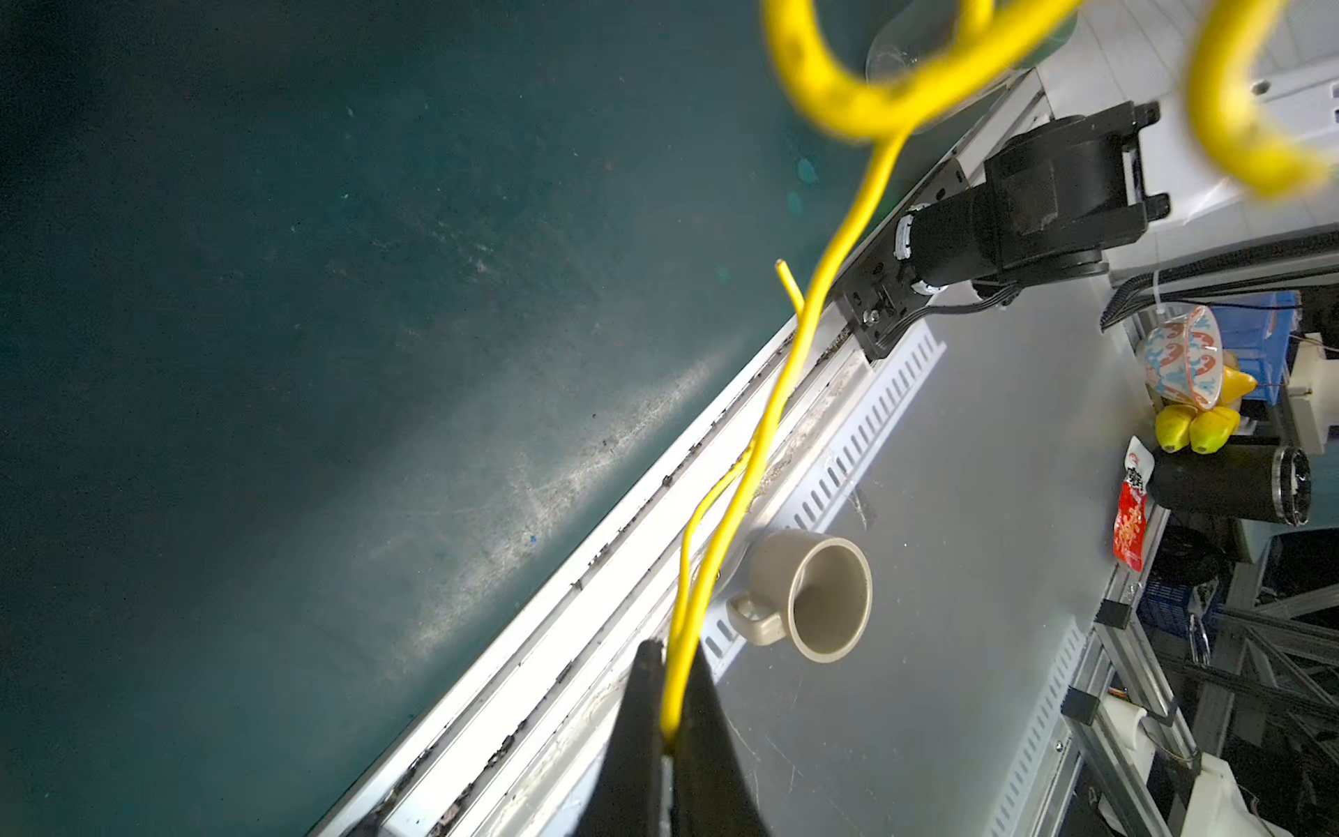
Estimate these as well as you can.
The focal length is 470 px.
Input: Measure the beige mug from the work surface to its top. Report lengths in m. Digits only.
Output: 0.056
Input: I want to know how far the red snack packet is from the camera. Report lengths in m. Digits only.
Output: 0.574
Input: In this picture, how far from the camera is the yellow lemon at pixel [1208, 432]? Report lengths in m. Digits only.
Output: 0.554
